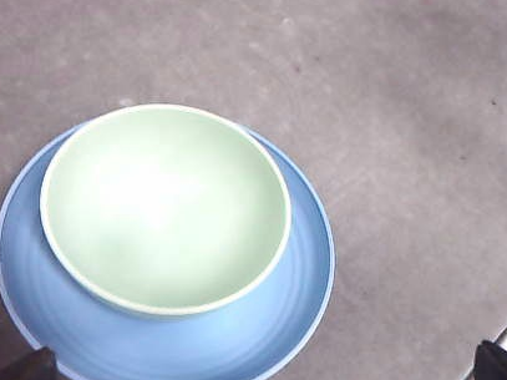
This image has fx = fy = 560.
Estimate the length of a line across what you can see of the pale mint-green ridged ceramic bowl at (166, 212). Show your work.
Physical size ≈ 14.3 cm
Opposite edges: (40, 209), (290, 209)
Size in pixels = 290 - 40 = 250 px
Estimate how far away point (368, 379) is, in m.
0.352
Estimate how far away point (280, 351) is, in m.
0.330
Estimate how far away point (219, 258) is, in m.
0.359
